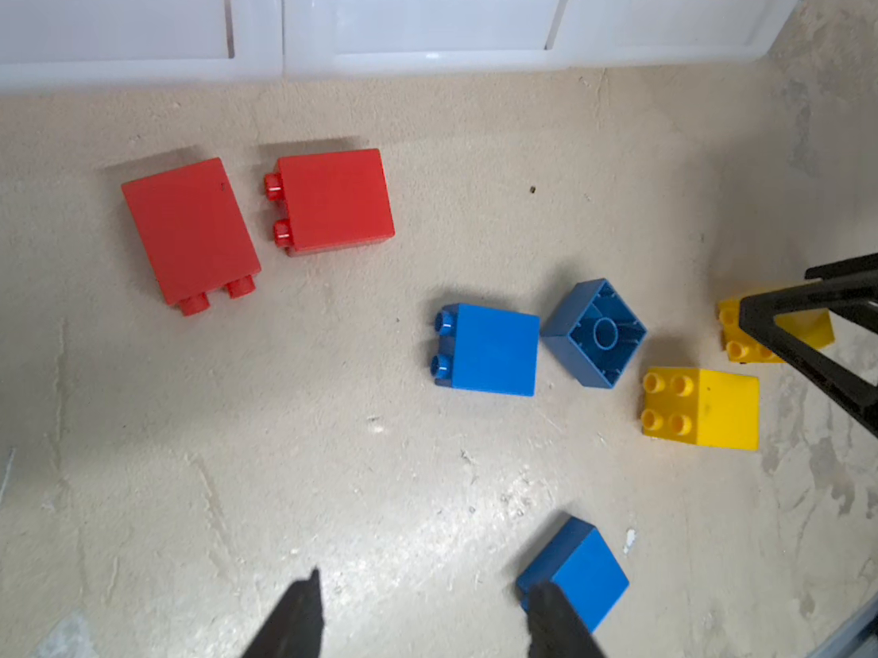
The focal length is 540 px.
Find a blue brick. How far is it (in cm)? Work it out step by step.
Position in the image: (594, 333)
Edges: (563, 301), (626, 364)
Apparent size = sqrt((626 - 563)^2 + (364 - 301)^2) = 89 px
True size: about 3.8 cm
Depth = focal length * true size / apparent size = 540 * 3.8 / 89 = 23.1 cm
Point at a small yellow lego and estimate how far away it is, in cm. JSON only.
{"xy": [701, 406], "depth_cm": 23.5}
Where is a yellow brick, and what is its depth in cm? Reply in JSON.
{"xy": [743, 346], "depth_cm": 27.1}
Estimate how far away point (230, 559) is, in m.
0.19
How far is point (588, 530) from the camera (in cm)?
22.9
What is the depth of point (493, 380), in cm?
21.4
